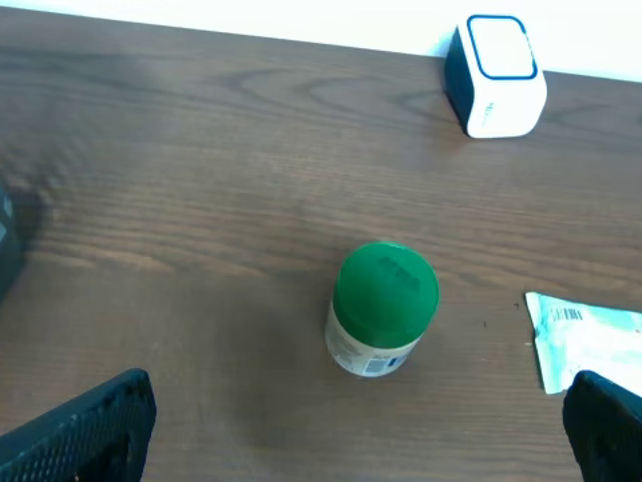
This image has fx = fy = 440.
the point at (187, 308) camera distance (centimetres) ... 34.2
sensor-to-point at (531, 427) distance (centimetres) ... 30.6
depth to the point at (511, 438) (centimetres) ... 30.1
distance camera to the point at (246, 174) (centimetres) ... 42.5
